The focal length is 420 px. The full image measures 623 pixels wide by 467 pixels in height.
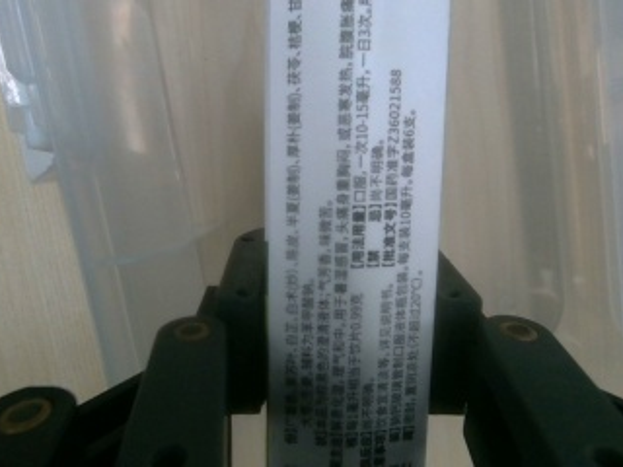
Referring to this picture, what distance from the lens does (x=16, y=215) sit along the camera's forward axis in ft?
0.646

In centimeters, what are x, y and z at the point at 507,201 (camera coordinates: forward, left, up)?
(21.9, -9.9, 1.6)

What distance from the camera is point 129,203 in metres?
0.202

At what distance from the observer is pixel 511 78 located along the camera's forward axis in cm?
21.0

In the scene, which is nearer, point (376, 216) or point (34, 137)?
point (376, 216)

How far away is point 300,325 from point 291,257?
0.039 feet

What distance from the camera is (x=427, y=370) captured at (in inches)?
2.96

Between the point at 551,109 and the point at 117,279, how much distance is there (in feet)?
0.759

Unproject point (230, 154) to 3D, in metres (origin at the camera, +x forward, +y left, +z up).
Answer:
(0.203, 0.039, 0.038)

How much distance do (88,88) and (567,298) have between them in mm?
264

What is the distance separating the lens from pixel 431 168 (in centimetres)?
7.0

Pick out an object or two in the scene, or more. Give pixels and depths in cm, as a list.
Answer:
- white printed box (353, 195): 6.9 cm

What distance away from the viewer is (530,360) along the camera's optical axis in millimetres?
66

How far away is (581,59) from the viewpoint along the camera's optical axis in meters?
0.212

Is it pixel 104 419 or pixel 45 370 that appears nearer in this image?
pixel 104 419

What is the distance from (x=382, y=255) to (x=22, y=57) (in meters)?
0.205

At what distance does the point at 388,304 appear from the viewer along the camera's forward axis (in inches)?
2.84

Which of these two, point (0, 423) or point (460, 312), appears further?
point (460, 312)
